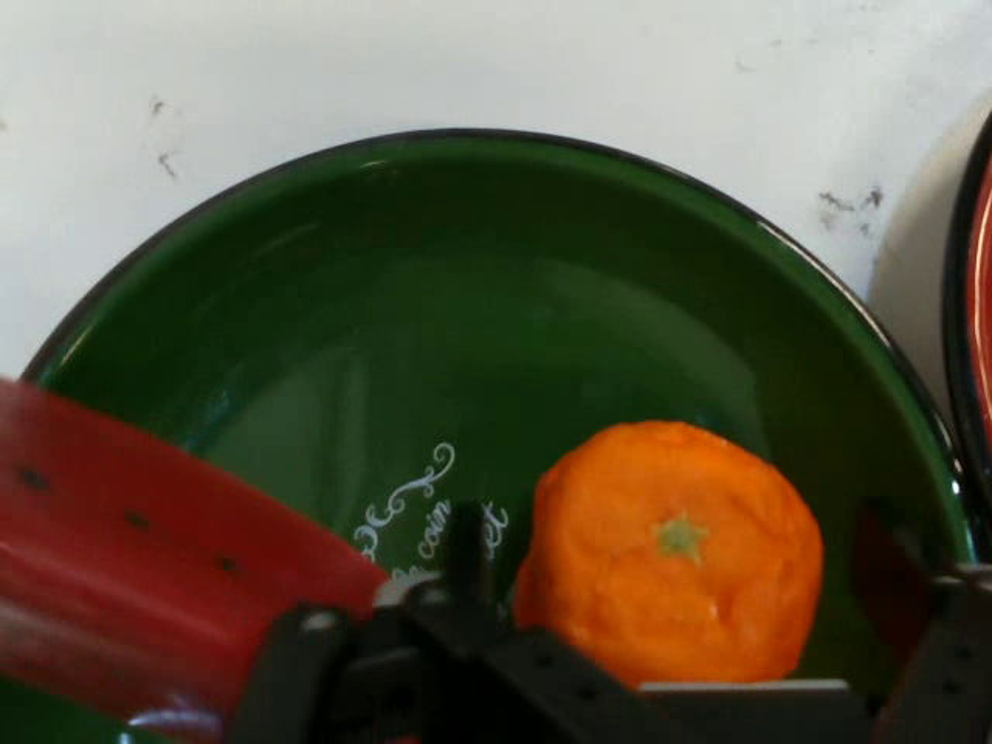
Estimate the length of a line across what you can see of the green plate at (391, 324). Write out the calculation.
Real span ≈ 19.4 cm
Edges: (122, 265), (956, 475)
Apparent span = √((956 − 122)² + (475 − 265)²) = 860 px
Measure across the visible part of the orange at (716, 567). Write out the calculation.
Real span ≈ 5.6 cm
Edges: (533, 526), (819, 590)
Apparent span = √((819 − 533)² + (590 − 526)²) = 293 px
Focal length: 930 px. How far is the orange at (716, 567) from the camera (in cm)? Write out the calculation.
Distance from the camera = focal length × real span / apparent span = 930 × 5.6 / 293 = 17.8 cm
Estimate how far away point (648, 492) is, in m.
0.181
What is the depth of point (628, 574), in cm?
17.6
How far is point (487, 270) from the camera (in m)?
0.245
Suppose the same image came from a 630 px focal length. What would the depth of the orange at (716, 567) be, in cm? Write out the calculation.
Distance from the camera = focal length × real span / apparent span = 630 × 5.6 / 293 = 12.0 cm
